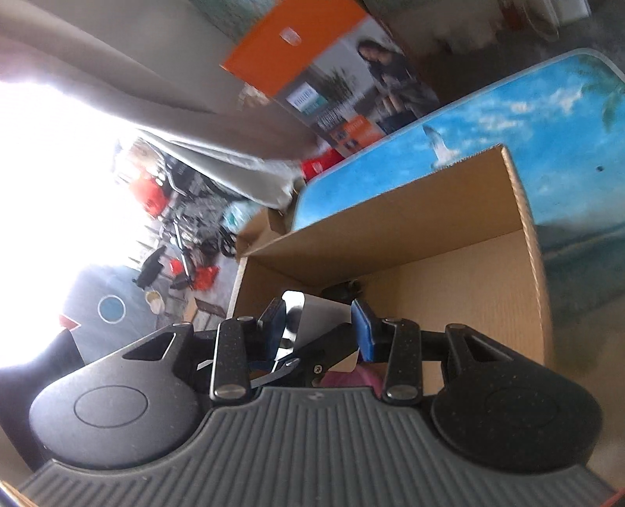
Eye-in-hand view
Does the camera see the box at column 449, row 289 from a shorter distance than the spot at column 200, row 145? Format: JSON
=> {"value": true}
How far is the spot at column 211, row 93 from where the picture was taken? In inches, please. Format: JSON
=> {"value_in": 44.5}
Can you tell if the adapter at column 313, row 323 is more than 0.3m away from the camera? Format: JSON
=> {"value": false}
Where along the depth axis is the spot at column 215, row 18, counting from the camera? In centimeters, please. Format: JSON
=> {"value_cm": 117.9}
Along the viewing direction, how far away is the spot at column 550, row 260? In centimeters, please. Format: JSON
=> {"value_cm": 19.6}
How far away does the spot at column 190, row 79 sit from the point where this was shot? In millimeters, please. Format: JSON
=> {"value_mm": 1065}
